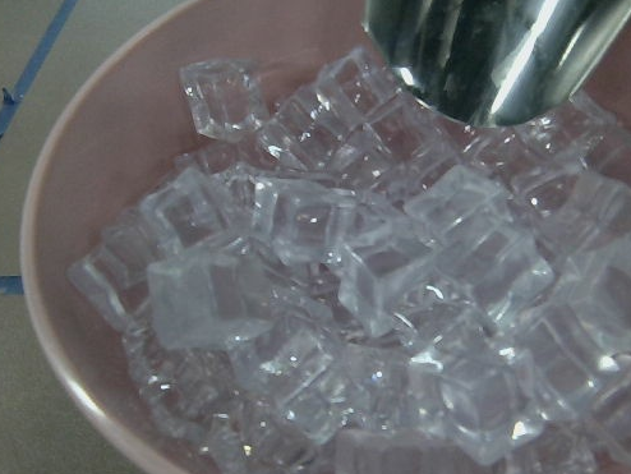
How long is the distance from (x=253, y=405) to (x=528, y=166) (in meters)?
0.12

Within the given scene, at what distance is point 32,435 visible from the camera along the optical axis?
0.22m

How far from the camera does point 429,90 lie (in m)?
0.17

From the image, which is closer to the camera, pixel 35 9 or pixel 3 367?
pixel 3 367

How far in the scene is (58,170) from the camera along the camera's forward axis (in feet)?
0.55

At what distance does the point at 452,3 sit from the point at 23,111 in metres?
0.28

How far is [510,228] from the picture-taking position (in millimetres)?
177

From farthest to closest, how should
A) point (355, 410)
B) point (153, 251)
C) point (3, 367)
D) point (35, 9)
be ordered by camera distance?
point (35, 9), point (3, 367), point (153, 251), point (355, 410)

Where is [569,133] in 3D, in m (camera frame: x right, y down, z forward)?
(0.086, -0.035, 0.201)

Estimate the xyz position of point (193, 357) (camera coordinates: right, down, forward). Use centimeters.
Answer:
(-3.2, 3.2, 15.6)

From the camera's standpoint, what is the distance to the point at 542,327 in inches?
5.99

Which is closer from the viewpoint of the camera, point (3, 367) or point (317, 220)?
point (317, 220)

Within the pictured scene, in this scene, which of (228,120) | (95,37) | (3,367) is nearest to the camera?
(228,120)

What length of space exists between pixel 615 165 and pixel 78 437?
0.21 metres

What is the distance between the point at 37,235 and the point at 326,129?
0.352 ft

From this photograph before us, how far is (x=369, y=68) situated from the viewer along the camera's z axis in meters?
0.23

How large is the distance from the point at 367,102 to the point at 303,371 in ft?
0.36

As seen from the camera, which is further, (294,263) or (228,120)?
(228,120)

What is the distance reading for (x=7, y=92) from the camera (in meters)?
0.36

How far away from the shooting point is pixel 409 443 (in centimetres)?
14.3

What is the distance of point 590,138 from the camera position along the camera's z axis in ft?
0.65

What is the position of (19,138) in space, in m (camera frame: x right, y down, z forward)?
(-0.161, -0.053, 0.330)
